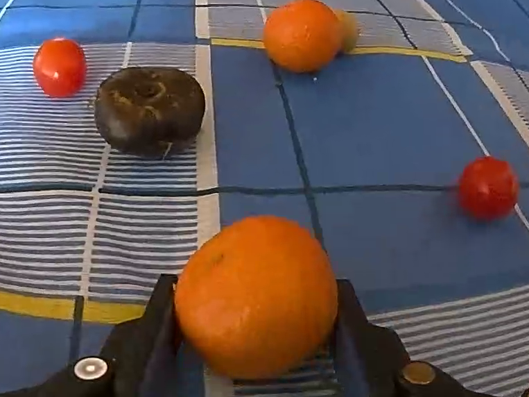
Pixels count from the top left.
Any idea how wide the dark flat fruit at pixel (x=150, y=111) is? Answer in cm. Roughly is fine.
Around 4 cm across.
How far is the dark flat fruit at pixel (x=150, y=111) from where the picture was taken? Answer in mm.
145 mm or so.
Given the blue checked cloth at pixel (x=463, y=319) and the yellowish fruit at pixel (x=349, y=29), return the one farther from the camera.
I think the yellowish fruit.
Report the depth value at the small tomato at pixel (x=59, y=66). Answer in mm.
About 171 mm from the camera.
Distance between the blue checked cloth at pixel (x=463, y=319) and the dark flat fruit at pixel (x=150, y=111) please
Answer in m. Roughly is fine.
Looks like 0.13 m.
